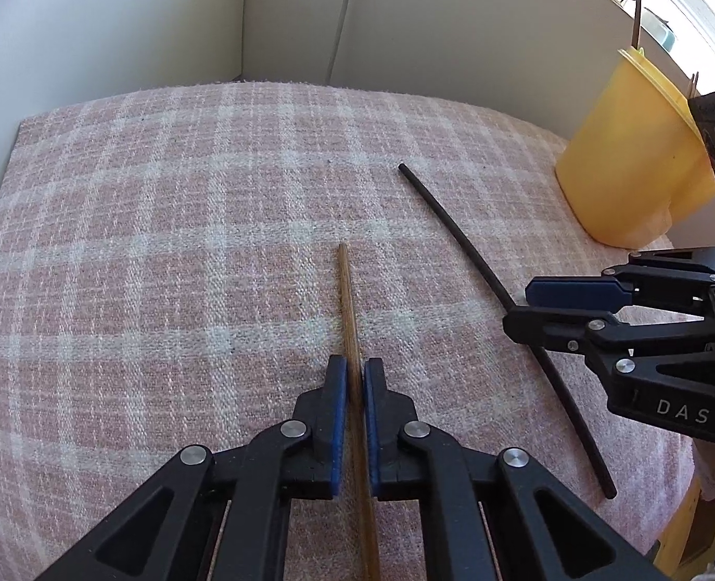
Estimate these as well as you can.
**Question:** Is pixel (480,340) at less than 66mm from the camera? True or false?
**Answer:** false

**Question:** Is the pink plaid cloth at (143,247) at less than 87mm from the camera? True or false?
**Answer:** false

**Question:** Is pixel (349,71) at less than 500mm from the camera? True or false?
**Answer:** true

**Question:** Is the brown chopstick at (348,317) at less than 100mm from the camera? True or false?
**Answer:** false

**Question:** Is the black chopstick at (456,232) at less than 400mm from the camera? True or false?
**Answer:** true

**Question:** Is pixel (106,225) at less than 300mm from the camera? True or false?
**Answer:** true

